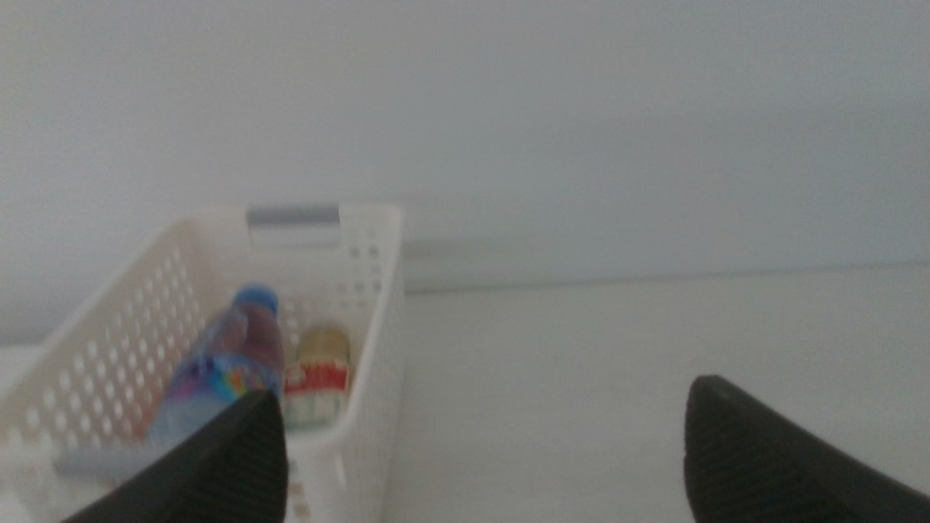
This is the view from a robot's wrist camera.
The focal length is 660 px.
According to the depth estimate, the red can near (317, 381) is 45 cm from the camera.
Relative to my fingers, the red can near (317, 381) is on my left.
